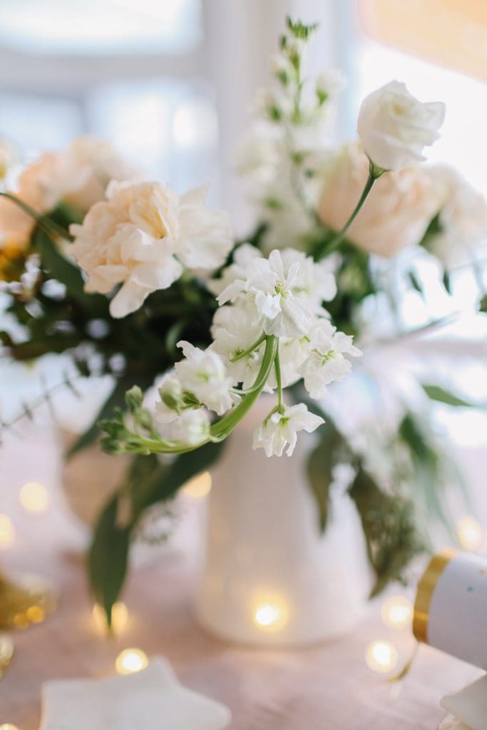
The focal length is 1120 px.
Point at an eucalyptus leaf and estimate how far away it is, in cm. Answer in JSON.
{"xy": [141, 497], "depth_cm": 65.8}
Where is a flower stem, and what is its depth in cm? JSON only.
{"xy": [222, 423], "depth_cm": 48.7}
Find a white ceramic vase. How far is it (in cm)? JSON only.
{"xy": [278, 551], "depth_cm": 69.0}
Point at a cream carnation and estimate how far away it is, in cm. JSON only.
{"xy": [147, 240], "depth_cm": 53.1}
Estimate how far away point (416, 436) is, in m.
0.683
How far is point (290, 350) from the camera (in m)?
0.515
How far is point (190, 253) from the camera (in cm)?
55.8
